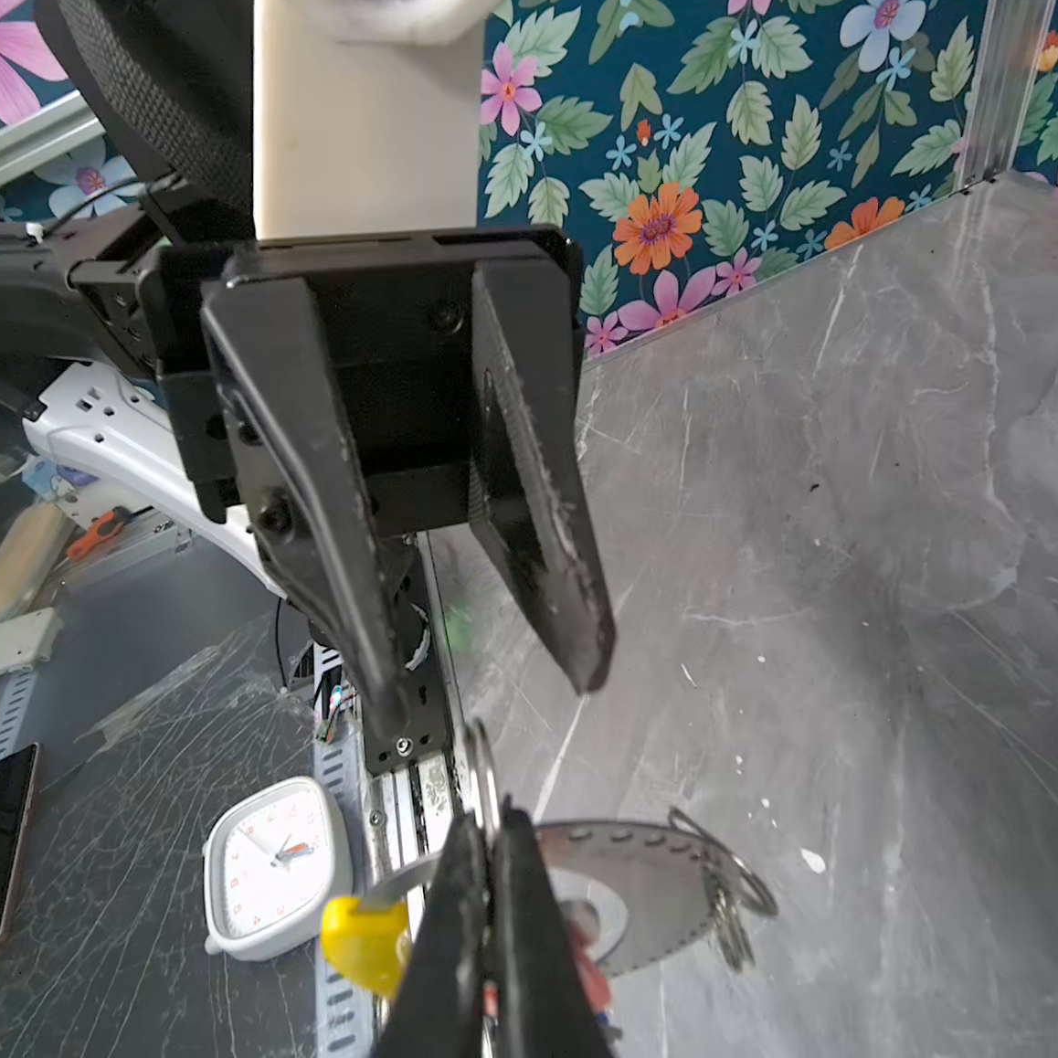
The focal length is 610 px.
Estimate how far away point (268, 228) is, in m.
0.14
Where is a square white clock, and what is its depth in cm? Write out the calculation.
Pixel: (277, 872)
Edges: (205, 870), (350, 866)
Size in pixels = √((350 − 205)² + (870 − 866)²) = 145 px
Physical size ≈ 10.2 cm
Distance = focal length × physical size / size in pixels = 610 × 10.2 / 145 = 42.9 cm
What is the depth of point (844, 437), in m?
0.53
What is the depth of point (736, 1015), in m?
0.33
